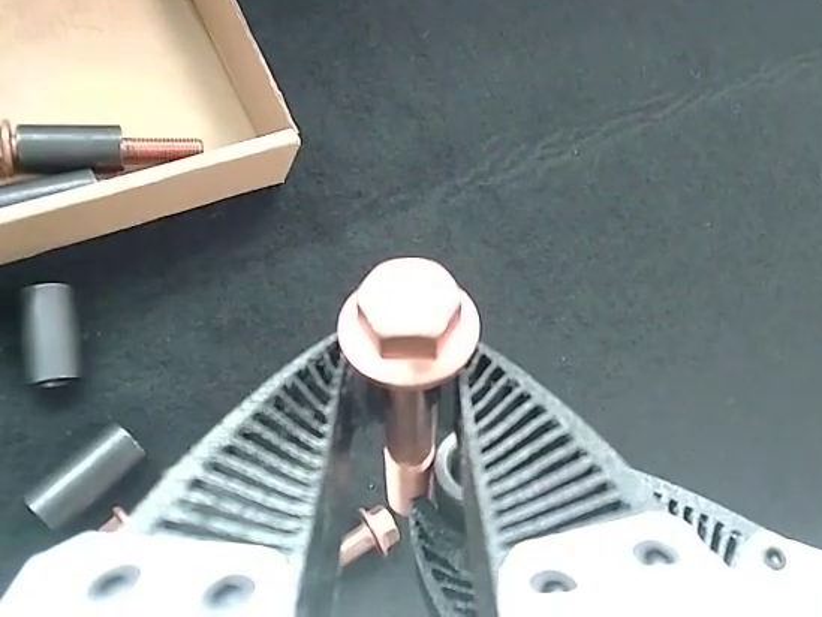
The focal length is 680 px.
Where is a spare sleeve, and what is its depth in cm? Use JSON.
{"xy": [48, 333], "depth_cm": 23.3}
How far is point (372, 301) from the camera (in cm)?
11.0
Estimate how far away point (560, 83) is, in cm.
41.9
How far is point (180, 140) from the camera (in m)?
0.28
